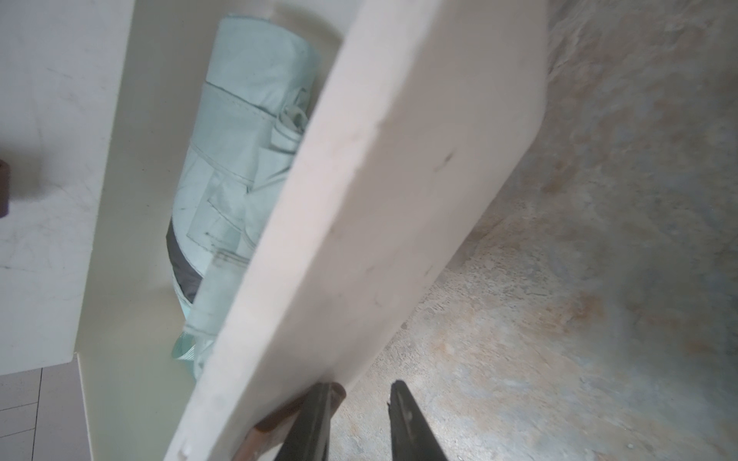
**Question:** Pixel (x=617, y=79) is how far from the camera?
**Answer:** about 12.1 centimeters

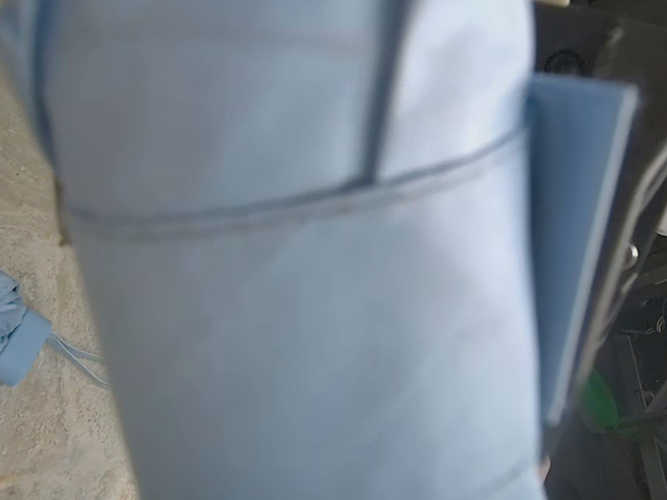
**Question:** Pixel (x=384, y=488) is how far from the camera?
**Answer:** about 7.8 centimeters

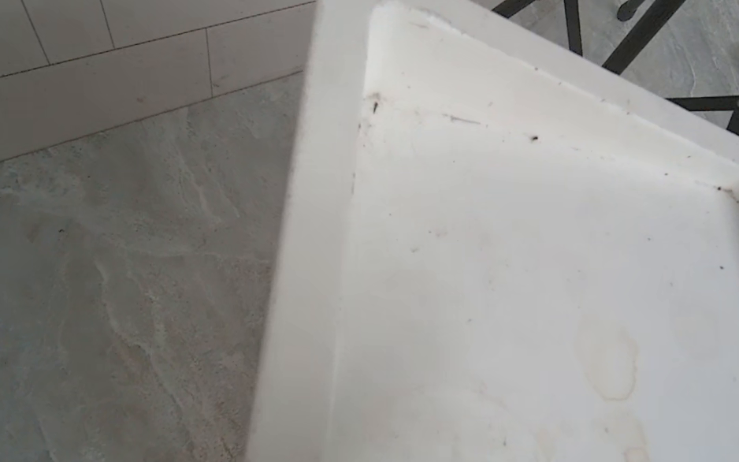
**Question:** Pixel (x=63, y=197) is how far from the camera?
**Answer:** about 38.9 centimeters

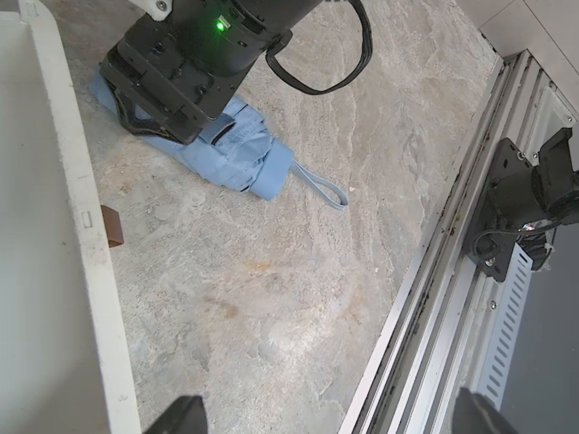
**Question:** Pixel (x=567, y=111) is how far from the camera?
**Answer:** about 63.4 centimeters

